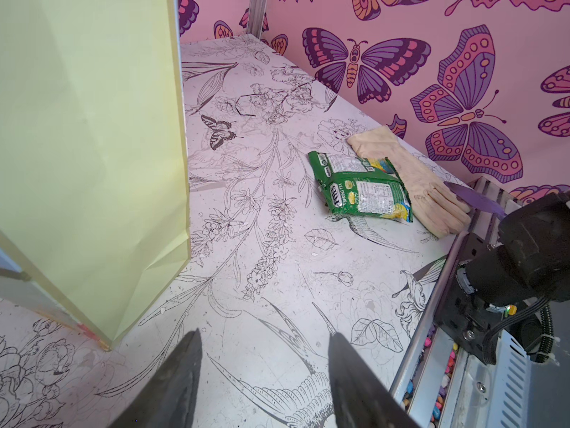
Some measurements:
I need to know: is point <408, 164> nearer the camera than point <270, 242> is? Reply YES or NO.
NO

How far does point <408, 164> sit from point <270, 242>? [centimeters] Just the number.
36.0

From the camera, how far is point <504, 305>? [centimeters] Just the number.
34.9

